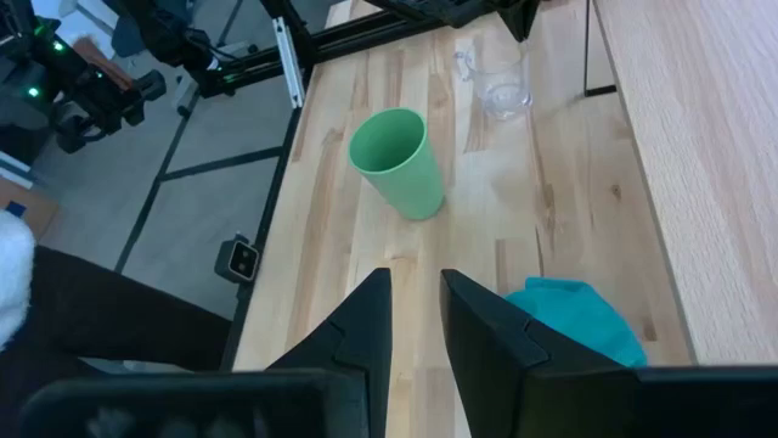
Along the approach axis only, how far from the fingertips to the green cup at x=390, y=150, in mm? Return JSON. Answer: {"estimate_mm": 362}
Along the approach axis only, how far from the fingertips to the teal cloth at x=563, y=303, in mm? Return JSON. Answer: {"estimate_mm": 185}
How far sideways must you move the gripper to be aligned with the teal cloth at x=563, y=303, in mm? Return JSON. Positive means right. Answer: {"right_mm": 136}
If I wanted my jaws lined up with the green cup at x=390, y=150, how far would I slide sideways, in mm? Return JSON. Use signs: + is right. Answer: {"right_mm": -7}
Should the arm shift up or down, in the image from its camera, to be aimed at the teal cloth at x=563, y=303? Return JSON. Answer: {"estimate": "down"}
